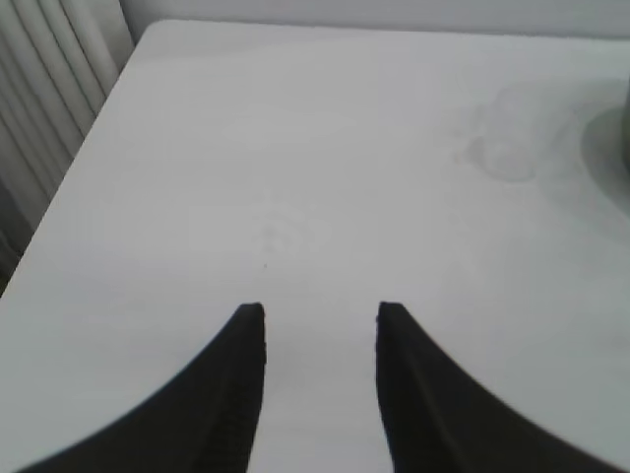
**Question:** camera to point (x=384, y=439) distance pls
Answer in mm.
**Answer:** Around 354mm.

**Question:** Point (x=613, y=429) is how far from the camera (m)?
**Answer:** Around 0.360m.

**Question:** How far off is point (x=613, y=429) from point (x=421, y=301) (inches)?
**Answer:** Around 6.2in.

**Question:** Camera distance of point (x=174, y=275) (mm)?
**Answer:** Around 437mm.

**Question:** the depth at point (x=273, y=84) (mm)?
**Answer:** Around 606mm.

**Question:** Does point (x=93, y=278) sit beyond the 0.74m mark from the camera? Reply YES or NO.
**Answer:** NO.

